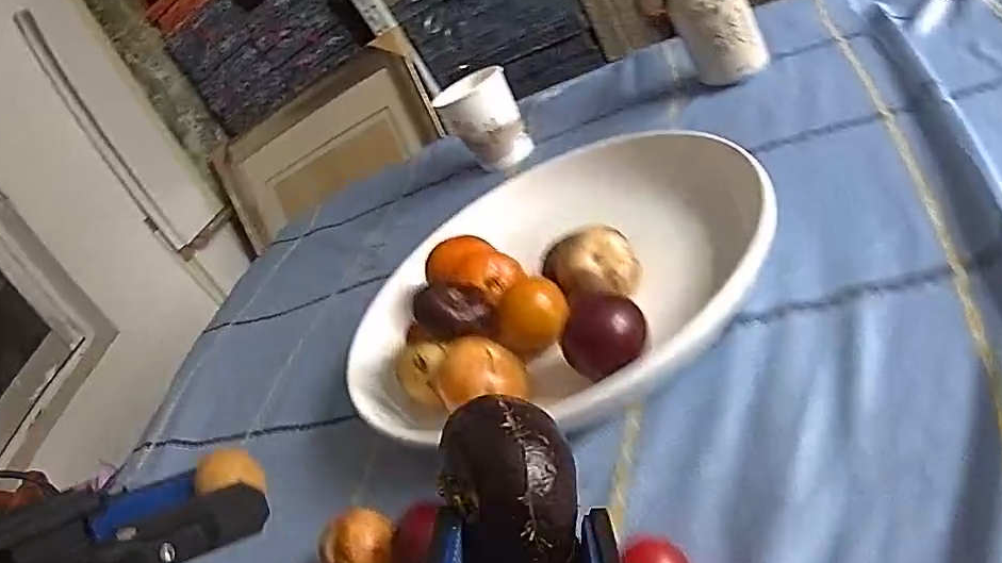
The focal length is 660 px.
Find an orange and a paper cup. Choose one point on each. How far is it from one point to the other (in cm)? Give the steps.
Orange: at (453, 249), depth ~ 38.6 cm
Paper cup: at (476, 110), depth ~ 54.8 cm
Offset in the image plane ~ 15.5 cm
Depth offset = 54.8 - 38.6 = 16.2 cm
Straight-line distance = sqrt(offset in the image plane**2 + depth offset**2) = sqrt(15.5**2 + 16.2**2) = 22.4 cm
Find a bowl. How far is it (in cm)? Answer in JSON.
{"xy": [689, 196], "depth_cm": 36.8}
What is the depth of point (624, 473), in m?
0.264
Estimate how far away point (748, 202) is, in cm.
31.3
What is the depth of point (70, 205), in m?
1.247
